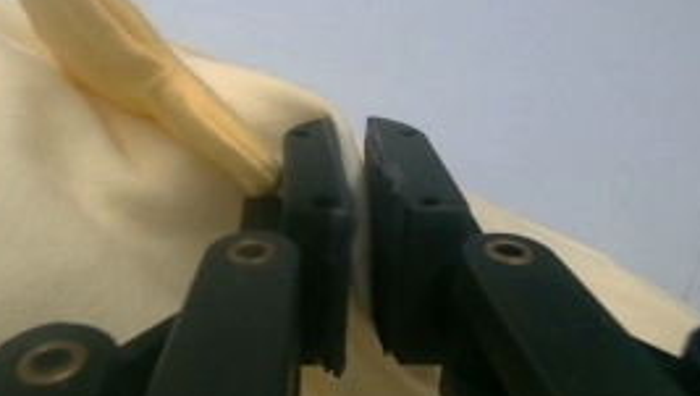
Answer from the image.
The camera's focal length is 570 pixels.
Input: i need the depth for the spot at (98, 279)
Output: About 4.3 inches.
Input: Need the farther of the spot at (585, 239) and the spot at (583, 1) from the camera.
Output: The spot at (583, 1).
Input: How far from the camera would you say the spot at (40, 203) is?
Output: About 4.3 inches.
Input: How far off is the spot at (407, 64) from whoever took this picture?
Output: About 7.2 inches.
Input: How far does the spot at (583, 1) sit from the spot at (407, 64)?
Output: About 4.0 inches.
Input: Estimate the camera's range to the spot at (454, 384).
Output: About 3.3 inches.
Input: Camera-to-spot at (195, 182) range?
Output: About 4.9 inches.
